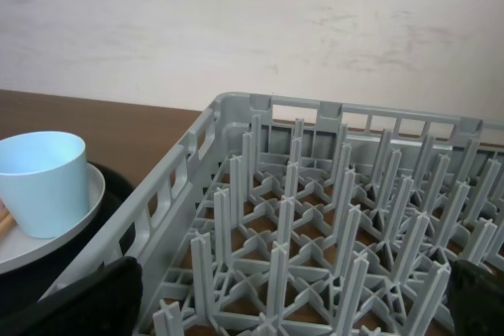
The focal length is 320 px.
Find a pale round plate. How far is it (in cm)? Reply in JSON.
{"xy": [17, 250], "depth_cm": 29.3}
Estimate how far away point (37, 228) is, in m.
0.296
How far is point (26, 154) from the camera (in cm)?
30.6
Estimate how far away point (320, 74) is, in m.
0.582
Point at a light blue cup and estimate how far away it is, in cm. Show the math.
Pixel: (33, 164)
Endpoints: (31, 133), (36, 237)
Apparent span = √((36 − 31)² + (237 − 133)²) = 104 px
Actual span ≈ 10.0 cm
Distance from the camera = focal length × actual span ÷ apparent span = 320 × 10.0 ÷ 104 = 30.8 cm
